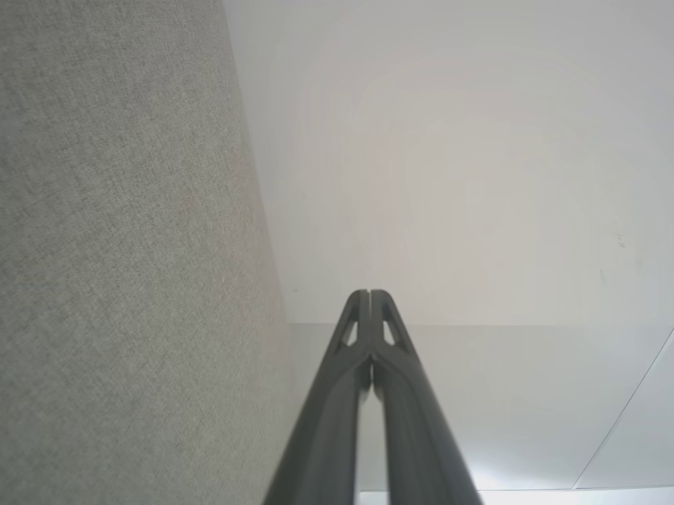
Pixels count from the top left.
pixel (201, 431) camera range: 9.8 inches
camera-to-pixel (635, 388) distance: 21.3 inches
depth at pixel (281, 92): 14.7 inches
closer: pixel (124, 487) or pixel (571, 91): pixel (124, 487)
